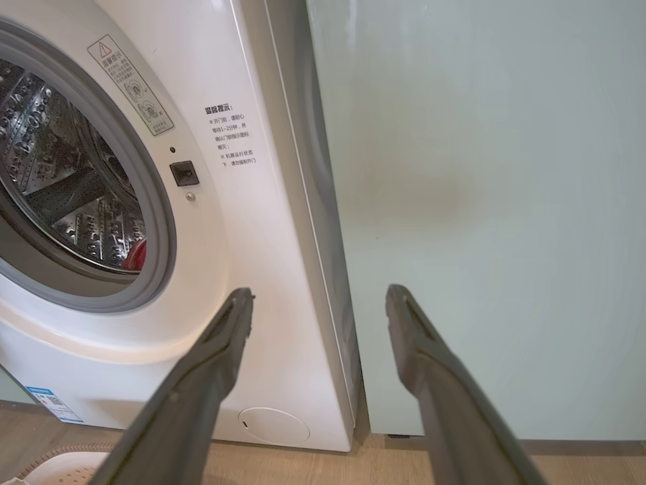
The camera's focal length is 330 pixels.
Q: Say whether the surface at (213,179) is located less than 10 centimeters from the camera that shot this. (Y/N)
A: N
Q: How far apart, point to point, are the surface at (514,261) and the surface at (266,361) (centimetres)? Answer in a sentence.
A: The direct distance between the surface at (514,261) and the surface at (266,361) works out to 30 centimeters.
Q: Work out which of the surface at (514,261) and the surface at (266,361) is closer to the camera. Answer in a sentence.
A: Checking the surface at (514,261) against the surface at (266,361), the one with less depth is the surface at (514,261).
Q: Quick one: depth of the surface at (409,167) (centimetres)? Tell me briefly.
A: The scene depth at the surface at (409,167) is 26 centimeters.
